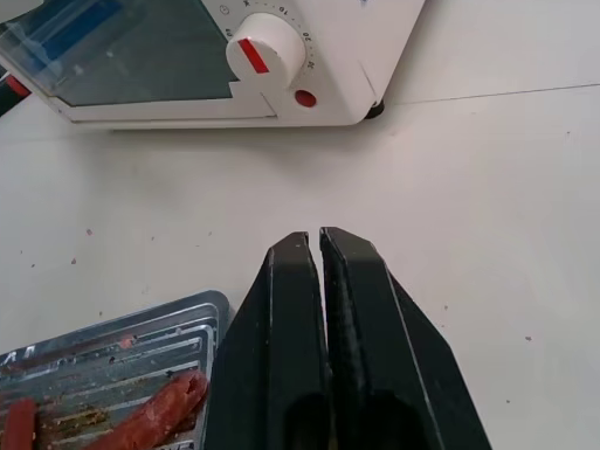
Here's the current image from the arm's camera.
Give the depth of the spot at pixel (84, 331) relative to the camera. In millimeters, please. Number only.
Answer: 282
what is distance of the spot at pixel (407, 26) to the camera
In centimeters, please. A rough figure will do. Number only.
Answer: 28
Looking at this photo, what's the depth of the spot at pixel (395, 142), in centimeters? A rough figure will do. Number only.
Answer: 27
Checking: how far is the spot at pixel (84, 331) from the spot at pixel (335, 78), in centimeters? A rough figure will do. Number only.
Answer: 21
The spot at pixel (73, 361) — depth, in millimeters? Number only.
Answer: 272
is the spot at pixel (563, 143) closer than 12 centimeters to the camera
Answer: No
